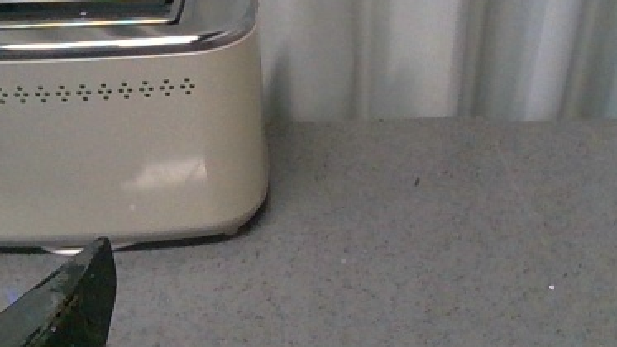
| the toaster @ column 83, row 99 depth (from camera) | 43.2 cm |
| the toaster @ column 83, row 99 lateral offset | 16.4 cm left |
